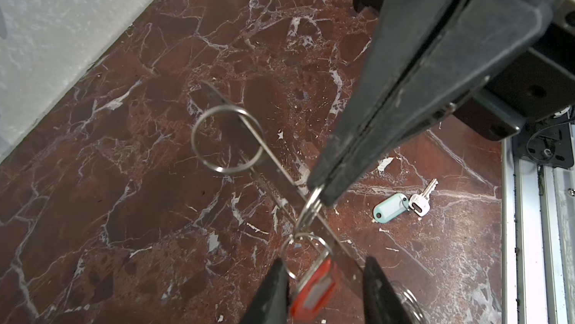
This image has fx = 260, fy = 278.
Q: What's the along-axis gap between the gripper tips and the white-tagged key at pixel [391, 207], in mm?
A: Approx. 189 mm.
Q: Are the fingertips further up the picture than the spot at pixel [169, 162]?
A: No.
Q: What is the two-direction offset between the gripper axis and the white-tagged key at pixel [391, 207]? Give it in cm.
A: The gripper should go 8.7 cm right and 14.9 cm down.
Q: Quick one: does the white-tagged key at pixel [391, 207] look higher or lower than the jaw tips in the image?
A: In the image, the white-tagged key at pixel [391, 207] appears higher than the jaw tips.
